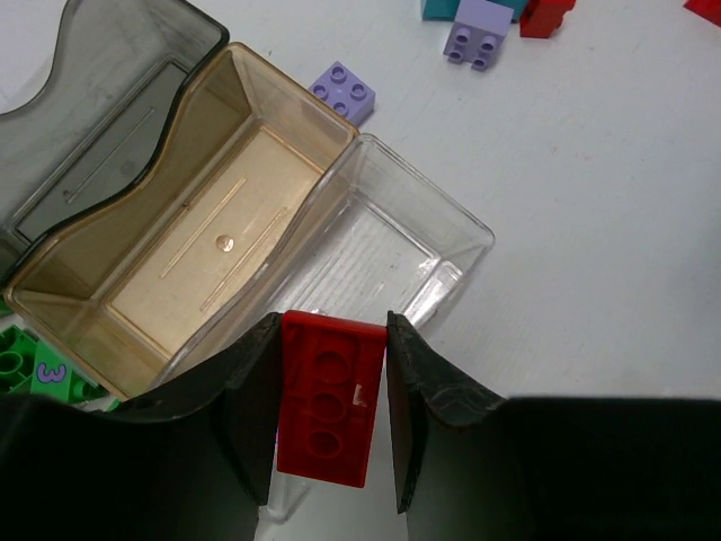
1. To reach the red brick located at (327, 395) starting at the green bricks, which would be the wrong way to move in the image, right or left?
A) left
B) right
A
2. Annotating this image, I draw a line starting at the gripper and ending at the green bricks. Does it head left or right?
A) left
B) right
A
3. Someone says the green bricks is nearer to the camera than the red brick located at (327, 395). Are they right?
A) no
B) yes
A
